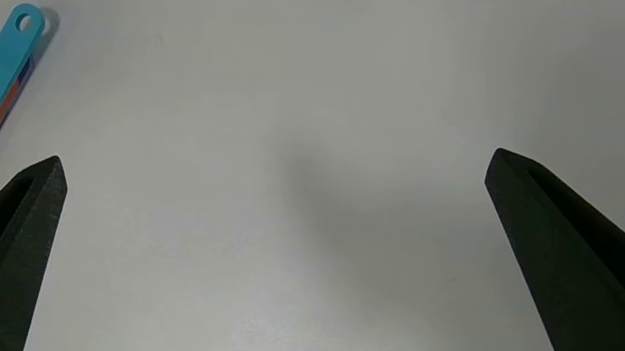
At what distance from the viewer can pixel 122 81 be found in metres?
0.260

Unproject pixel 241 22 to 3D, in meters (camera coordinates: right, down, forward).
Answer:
(-0.034, -0.071, 0.257)

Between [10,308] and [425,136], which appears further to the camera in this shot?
[425,136]

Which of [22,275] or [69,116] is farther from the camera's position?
[69,116]

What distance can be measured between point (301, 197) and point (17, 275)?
0.519 feet

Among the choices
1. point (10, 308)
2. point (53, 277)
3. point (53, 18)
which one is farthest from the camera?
point (53, 18)

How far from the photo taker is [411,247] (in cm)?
23.0

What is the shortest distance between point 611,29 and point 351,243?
0.132m

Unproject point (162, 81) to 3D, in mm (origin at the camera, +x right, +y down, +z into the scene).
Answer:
(-72, -45, 257)

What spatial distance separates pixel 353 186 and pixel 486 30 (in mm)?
84

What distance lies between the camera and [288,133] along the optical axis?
245 millimetres

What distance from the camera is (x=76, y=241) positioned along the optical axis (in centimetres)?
25.0

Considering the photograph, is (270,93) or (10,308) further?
(270,93)

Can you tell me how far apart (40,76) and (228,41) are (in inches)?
3.96

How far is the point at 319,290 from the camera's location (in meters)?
0.232

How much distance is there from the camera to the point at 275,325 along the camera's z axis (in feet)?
0.761

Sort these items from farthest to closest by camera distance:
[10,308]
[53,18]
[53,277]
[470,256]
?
[53,18]
[53,277]
[470,256]
[10,308]

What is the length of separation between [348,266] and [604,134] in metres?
0.110

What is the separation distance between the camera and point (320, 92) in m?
0.246

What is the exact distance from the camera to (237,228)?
0.790 feet

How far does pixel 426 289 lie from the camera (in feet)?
0.745

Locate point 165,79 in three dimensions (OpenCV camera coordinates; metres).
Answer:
(-0.070, -0.046, 0.257)

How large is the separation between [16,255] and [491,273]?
0.184 metres
